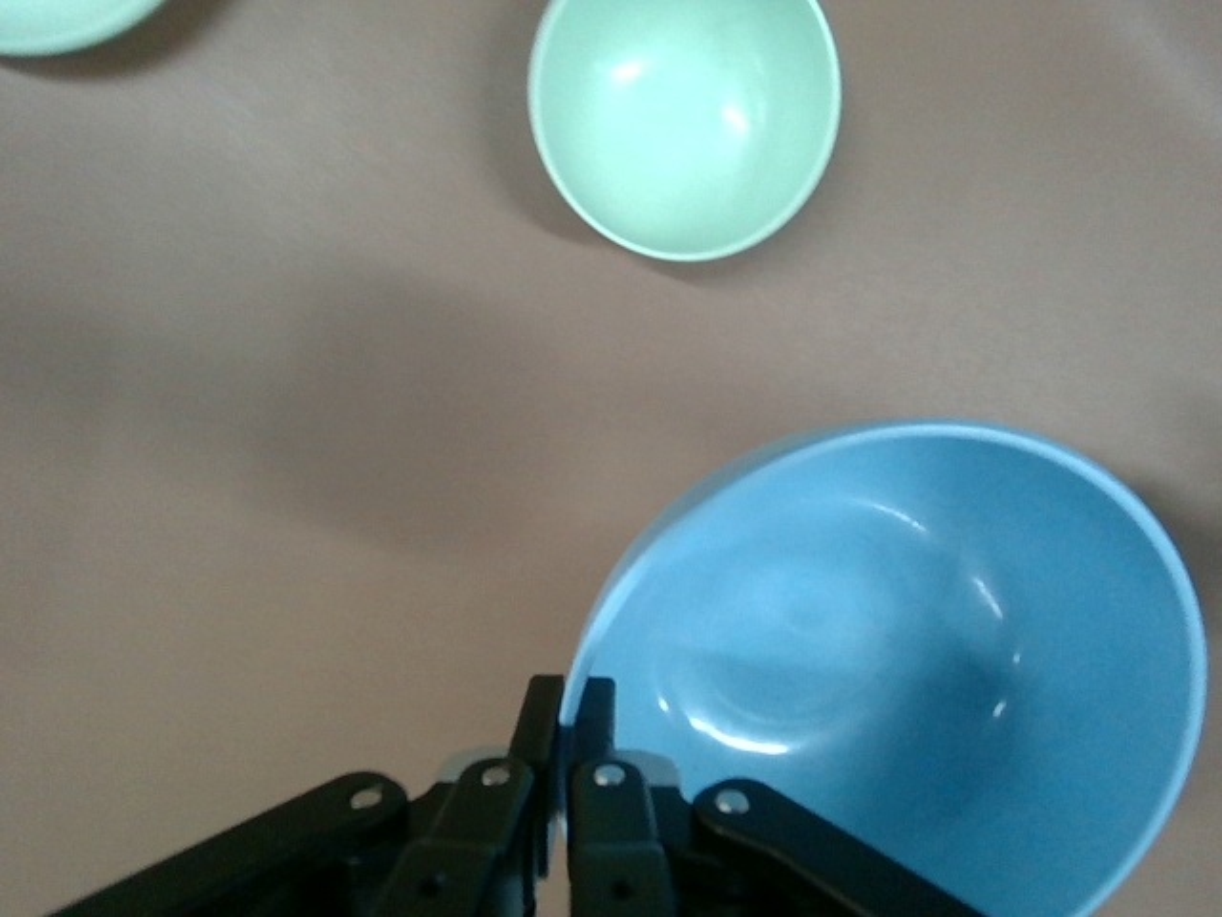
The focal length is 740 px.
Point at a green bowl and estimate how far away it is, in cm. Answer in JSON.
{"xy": [684, 115], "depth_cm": 36.2}
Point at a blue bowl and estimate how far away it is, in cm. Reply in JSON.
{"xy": [927, 629], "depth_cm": 19.4}
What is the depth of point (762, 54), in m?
0.343
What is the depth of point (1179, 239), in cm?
40.7
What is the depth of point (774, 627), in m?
0.196
